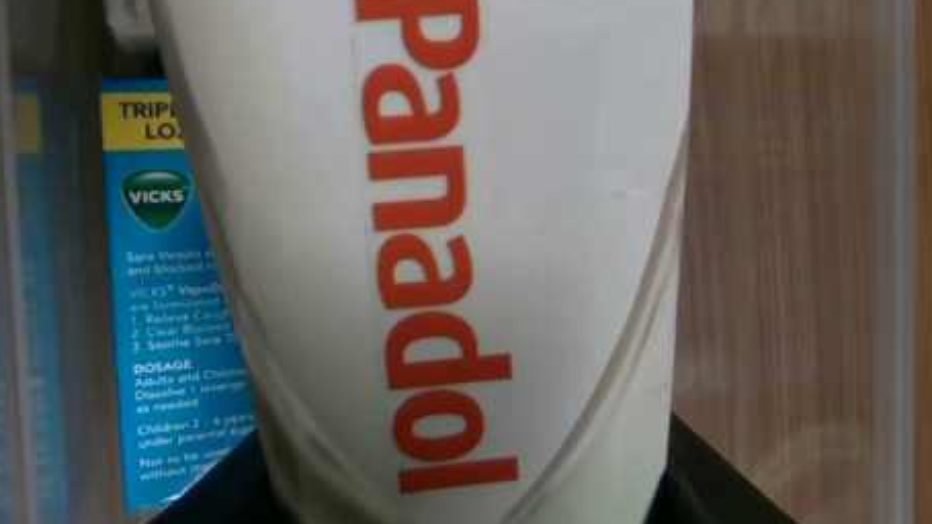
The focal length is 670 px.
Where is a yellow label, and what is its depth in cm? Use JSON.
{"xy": [138, 115], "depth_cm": 11.9}
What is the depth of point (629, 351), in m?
0.07
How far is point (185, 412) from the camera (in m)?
0.12
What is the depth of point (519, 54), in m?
0.06
